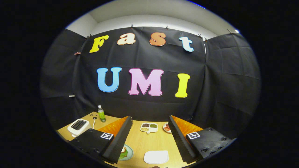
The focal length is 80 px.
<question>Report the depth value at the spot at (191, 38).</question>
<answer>80.0 cm</answer>
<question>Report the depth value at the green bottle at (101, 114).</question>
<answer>62.3 cm</answer>
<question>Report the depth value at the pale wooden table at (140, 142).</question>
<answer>43.0 cm</answer>
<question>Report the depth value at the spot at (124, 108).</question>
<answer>84.2 cm</answer>
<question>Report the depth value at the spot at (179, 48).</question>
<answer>81.6 cm</answer>
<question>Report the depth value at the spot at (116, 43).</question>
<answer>78.5 cm</answer>
